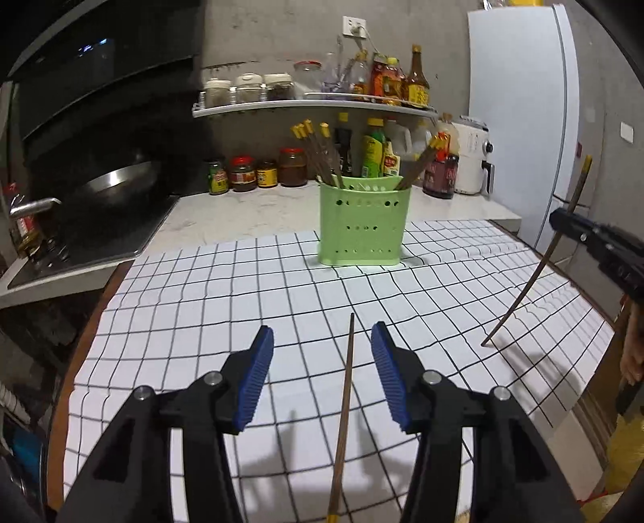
Does hugging the right side of the frame give more or less clearance from the white black-grid cloth at (186, 307) than hugging the left side? More
Is the white black-grid cloth at (186, 307) more or less of a hazard to an arm working on the right side of the view than to one on the left? Less
